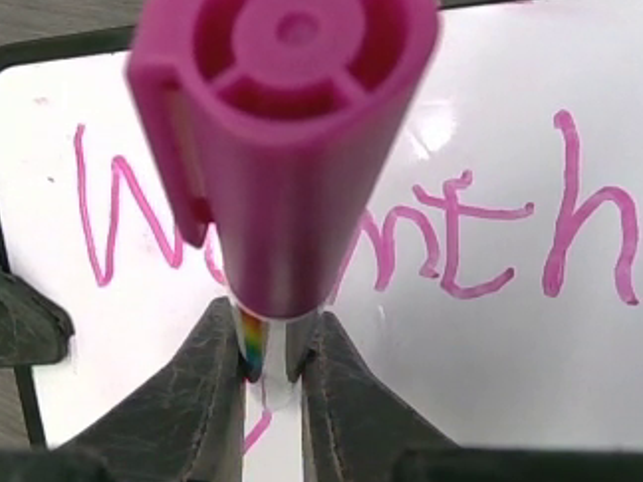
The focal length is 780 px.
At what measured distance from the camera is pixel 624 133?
0.500 ft

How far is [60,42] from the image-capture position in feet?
0.615

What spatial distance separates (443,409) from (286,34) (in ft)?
0.464

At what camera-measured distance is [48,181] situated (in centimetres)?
19.8

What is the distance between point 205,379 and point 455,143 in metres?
0.084

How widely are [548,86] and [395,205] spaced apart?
40 millimetres

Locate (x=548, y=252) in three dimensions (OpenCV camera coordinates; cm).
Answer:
(4.7, 0.2, 16.3)

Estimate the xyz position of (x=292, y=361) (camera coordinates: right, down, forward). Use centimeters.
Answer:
(-0.4, 1.8, 11.5)

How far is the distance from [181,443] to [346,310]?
10.2 cm

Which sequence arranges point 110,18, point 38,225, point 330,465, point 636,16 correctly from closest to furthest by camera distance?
1. point 330,465
2. point 636,16
3. point 38,225
4. point 110,18

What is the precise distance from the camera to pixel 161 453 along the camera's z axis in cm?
7.8

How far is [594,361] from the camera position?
0.165 metres

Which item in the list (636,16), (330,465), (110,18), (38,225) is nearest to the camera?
(330,465)

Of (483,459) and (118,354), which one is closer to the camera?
(483,459)

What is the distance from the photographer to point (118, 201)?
19.3 cm

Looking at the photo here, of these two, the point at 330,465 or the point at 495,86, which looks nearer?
the point at 330,465

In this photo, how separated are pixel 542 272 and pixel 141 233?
9.6cm

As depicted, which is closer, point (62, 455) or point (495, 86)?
point (62, 455)

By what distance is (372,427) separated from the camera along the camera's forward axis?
0.087 meters

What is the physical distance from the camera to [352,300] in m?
0.180

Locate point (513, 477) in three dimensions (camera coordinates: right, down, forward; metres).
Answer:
(0.008, 0.010, 0.035)

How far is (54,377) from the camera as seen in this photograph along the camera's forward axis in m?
0.215
